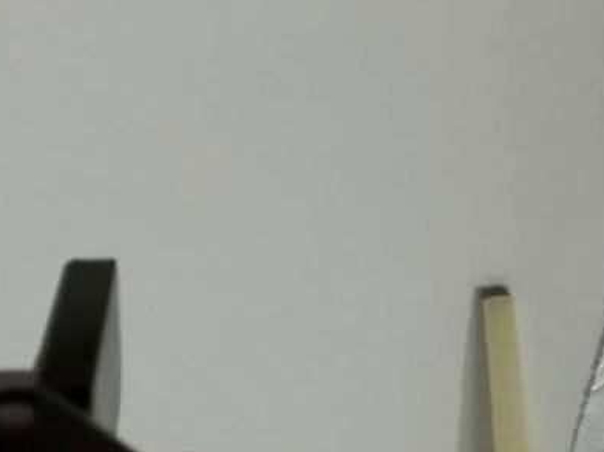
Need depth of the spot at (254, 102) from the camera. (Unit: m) 0.335m
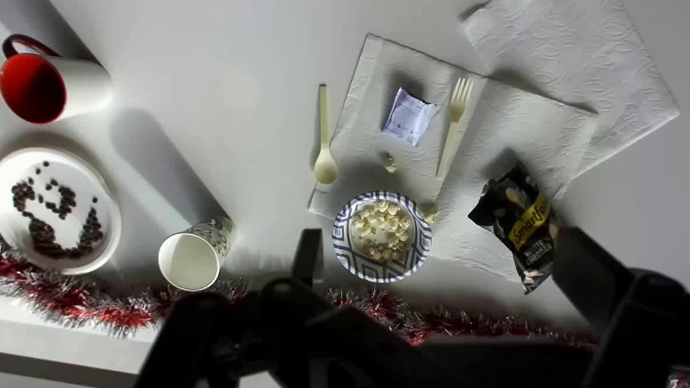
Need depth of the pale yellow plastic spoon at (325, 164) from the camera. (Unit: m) 0.659m
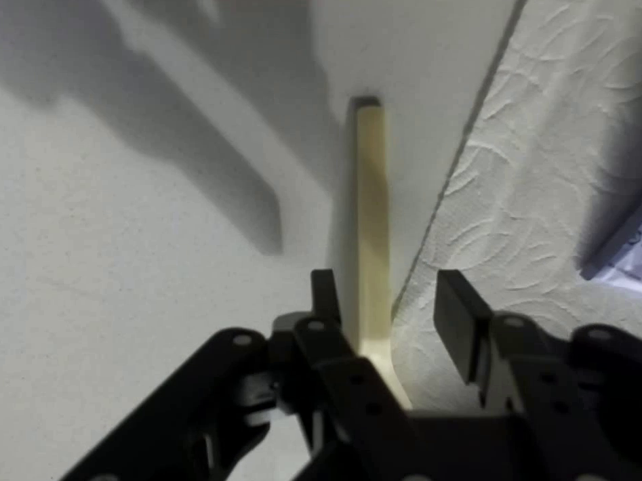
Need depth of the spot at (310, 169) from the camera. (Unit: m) 0.171m
